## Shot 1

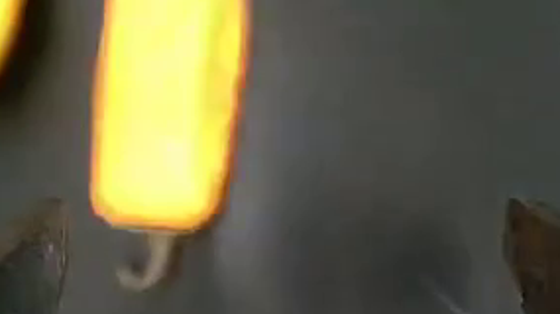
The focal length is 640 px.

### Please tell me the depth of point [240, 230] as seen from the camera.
roughly 21.2 centimeters

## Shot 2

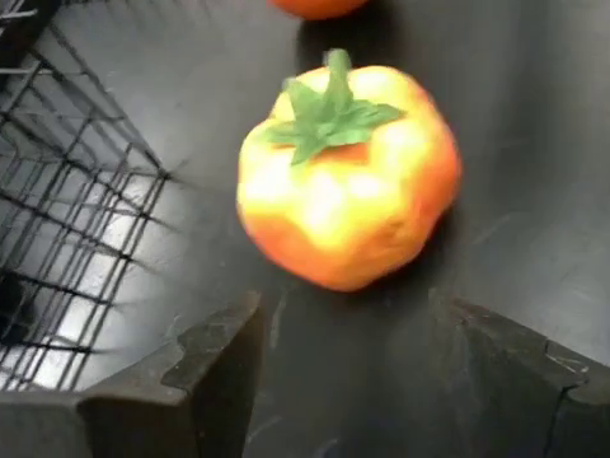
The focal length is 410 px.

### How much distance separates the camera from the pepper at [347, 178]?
roughly 12.3 centimeters

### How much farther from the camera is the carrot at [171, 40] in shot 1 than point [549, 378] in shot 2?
12.6 centimeters

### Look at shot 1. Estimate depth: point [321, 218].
roughly 21.2 centimeters

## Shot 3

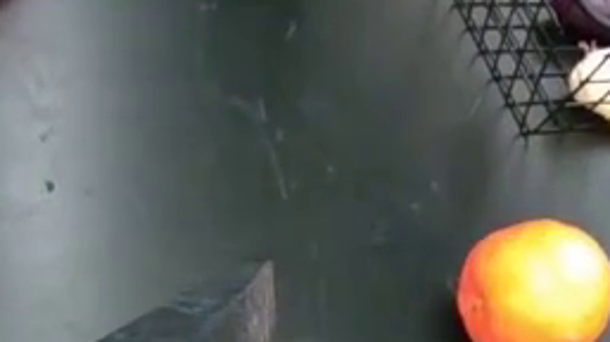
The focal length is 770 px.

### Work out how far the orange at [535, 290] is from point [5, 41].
roughly 32.4 centimeters

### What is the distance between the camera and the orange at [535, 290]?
roughly 35.1 centimeters

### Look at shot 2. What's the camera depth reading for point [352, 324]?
roughly 16.5 centimeters

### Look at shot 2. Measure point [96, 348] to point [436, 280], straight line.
roughly 16.7 centimeters

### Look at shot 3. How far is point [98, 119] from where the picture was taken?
roughly 44.8 centimeters

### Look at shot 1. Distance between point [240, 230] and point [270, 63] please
roughly 5.7 centimeters

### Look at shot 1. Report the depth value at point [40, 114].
roughly 21.7 centimeters

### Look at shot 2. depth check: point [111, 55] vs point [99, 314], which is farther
point [111, 55]

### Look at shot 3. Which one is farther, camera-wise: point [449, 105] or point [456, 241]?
point [449, 105]

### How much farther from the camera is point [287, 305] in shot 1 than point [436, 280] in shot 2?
4.9 centimeters

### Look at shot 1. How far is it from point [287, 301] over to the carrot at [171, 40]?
roughly 9.0 centimeters

